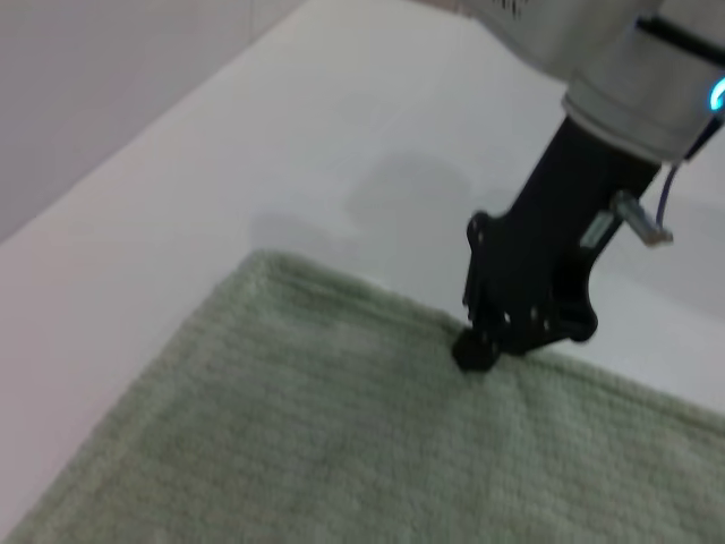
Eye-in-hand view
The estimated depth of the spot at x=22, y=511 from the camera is 290 mm.
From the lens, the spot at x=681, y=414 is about 360 mm away.
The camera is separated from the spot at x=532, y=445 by 339 mm.
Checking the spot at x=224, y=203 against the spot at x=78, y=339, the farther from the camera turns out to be the spot at x=224, y=203.
